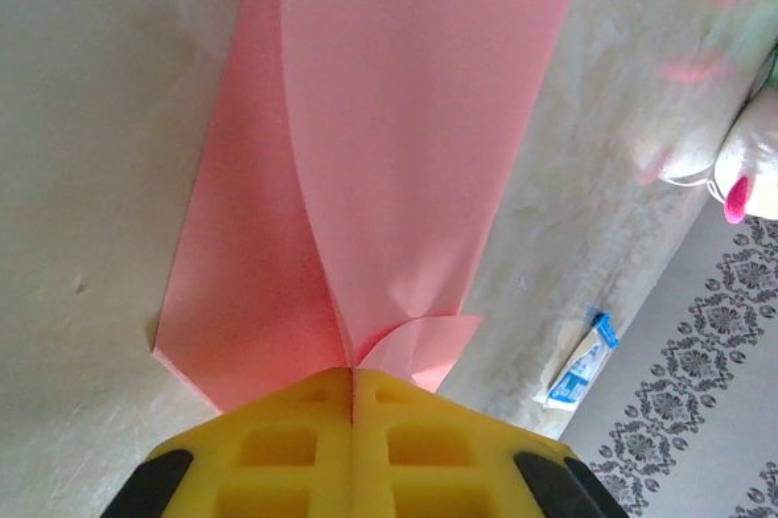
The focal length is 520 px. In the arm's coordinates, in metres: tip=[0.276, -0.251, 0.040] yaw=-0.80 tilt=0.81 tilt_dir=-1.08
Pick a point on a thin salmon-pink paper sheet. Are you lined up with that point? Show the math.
Thin salmon-pink paper sheet: at (403, 8)
Where the gripper would land if lowered vertically: (275, 327)
Offset right in the picture ≈ 0.037 m
Offset up in the picture ≈ 0.054 m
Picture right, in the arm's axes = (cos(yaw), sin(yaw)) = (cos(-0.80), sin(-0.80)) = (0.697, -0.717)
Picture up, in the arm's axes = (-sin(yaw), cos(yaw)) = (0.717, 0.697)
Move = offset right * picture right + offset up * picture up = 0.037 * (0.697, -0.717) + 0.054 * (0.717, 0.697) = (0.065, 0.011) m
Goal = tip + move = (0.276, -0.251) + (0.065, 0.011) = (0.341, -0.240) m
Length of the move = sqrt(0.065^2 + 0.011^2) = 0.066 m
Lined up (within 0.02 m)? 0.066 >= 0.02, so no
